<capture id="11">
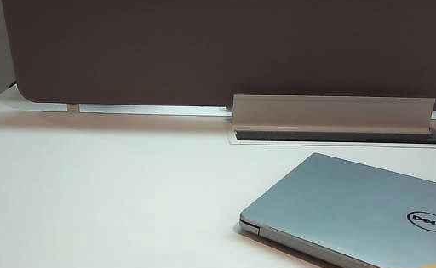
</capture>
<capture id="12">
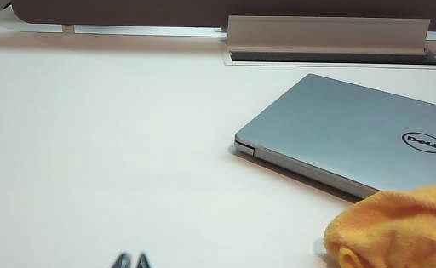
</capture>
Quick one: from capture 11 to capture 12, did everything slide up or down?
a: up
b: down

a

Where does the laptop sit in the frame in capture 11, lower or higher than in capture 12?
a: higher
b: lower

b

